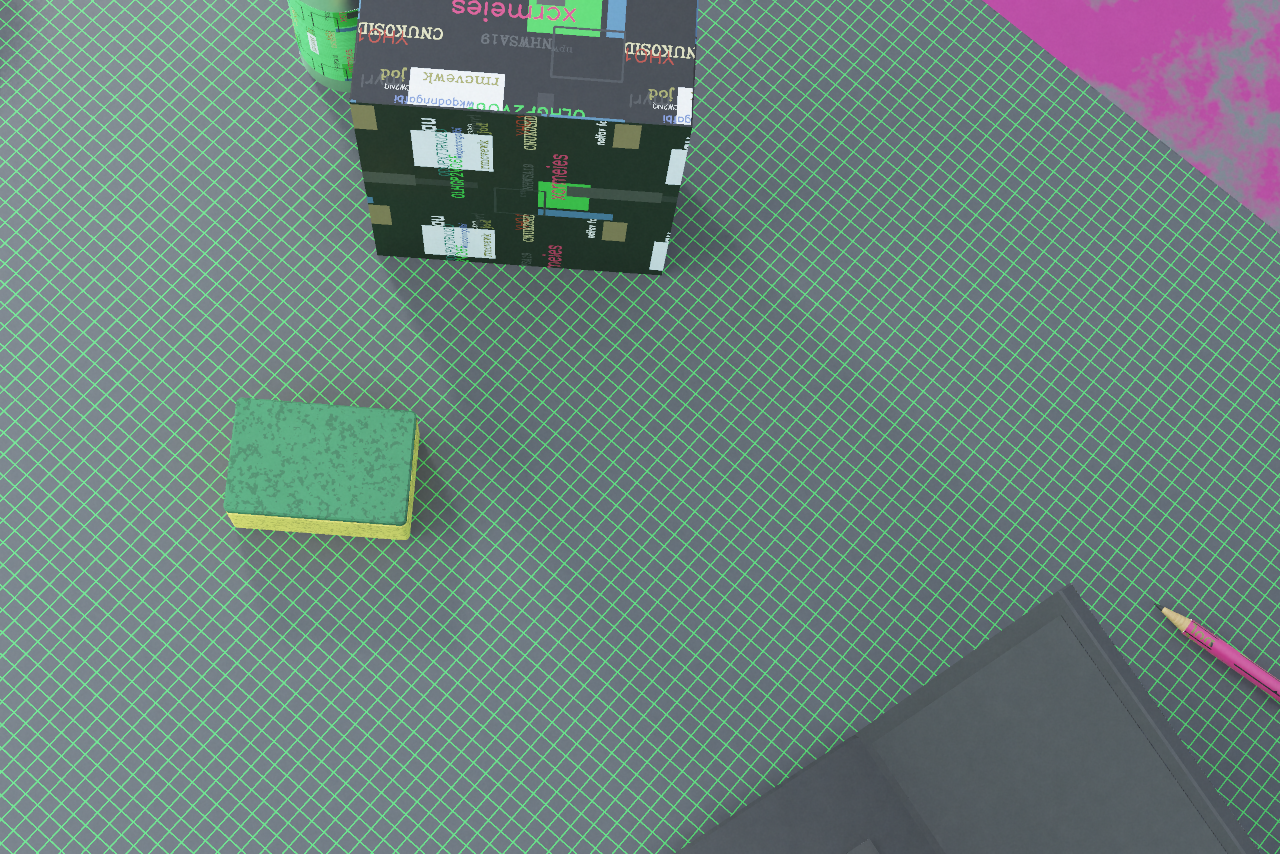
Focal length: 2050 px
Which one is farther, camera-wise: the box at 525,128 or the surface at 691,155? the surface at 691,155
Is the sponge at 322,468 less than 70 centimeters away from where the picture was taken? Write 1 for yes and 0 for no. 0
The surface at 828,762 is how far from the camera? 105.9 centimeters
Depth to the surface at 278,527, please. 107.7 centimeters
Depth reading at the surface at 552,33? 95.1 centimeters
Ranking the surface at 344,113 and the surface at 514,117 by distance from the camera, which comes out farther? the surface at 344,113
If I'm looking through this camera, how far away is the surface at 383,255? 113.0 centimeters
